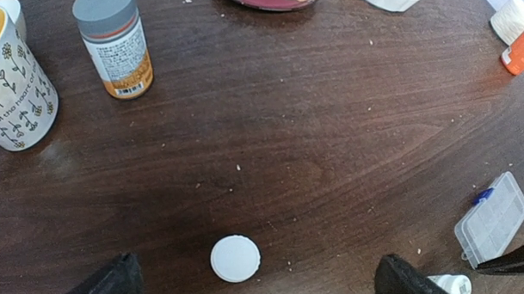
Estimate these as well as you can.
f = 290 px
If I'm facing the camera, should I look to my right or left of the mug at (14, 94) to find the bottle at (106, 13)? left
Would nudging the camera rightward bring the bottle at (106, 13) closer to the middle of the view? no
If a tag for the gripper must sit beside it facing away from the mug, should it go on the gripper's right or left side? right
